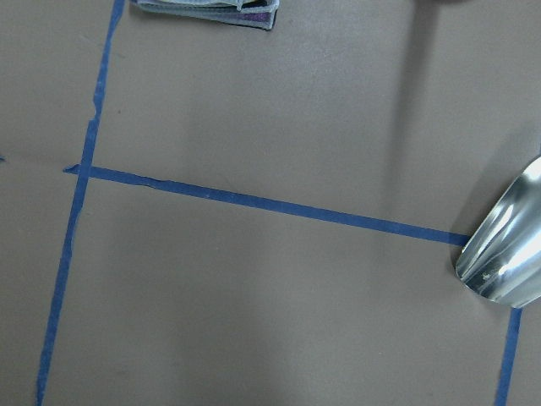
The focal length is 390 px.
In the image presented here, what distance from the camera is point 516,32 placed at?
13.74 inches

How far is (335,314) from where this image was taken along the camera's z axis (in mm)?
345

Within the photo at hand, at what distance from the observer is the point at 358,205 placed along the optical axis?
347 mm

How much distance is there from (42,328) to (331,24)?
14.78 inches

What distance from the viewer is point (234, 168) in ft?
1.144

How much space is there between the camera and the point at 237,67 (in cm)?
35.1

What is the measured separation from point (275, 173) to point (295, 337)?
146 mm

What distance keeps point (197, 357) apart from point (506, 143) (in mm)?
333

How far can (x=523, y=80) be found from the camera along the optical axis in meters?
0.348

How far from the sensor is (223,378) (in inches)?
13.57

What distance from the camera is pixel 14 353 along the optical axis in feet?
1.139

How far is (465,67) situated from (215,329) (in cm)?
32.3

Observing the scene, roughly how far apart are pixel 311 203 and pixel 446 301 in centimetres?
14.7

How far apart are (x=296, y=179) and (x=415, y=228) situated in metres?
0.114

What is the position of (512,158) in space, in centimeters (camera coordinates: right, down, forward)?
(21.4, -3.8, 34.6)

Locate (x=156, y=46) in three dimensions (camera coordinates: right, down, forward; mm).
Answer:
(-103, -140, 352)

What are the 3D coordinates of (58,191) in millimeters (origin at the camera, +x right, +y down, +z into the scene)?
(-191, -9, 350)

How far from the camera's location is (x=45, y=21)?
1.160ft
